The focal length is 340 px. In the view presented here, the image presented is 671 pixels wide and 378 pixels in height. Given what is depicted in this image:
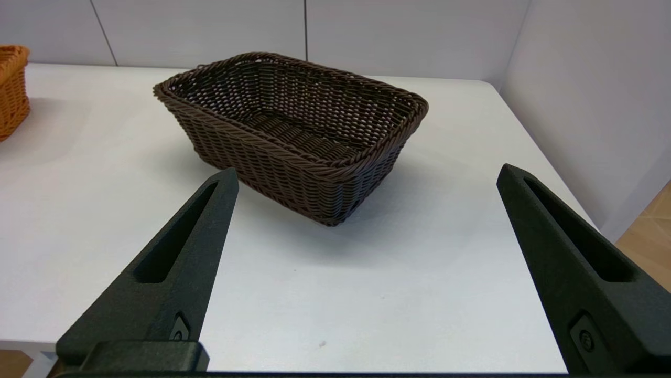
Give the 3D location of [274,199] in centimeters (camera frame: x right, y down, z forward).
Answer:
(-7.6, 1.0, 41.4)

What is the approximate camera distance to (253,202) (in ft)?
1.356

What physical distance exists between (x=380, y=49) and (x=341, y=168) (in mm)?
463

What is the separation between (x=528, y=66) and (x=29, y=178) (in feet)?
2.629

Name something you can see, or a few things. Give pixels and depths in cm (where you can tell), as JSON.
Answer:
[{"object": "dark brown basket", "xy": [293, 130], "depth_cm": 51.3}, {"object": "orange-tan basket", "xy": [11, 89]}]

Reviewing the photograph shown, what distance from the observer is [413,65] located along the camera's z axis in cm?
69.7

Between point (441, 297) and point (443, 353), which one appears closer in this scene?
point (443, 353)

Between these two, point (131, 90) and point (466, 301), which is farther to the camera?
point (131, 90)

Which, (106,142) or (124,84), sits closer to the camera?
(106,142)

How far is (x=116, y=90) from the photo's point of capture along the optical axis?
677mm

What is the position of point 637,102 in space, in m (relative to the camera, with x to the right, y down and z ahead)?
(0.348, -0.102, 0.389)

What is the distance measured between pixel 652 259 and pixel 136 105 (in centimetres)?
162.4

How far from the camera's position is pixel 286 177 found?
353 mm

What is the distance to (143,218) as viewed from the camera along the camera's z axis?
39.0 centimetres

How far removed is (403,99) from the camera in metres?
0.415

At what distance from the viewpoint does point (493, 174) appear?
468mm

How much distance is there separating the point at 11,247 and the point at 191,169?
7.94 inches

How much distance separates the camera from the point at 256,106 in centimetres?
54.4
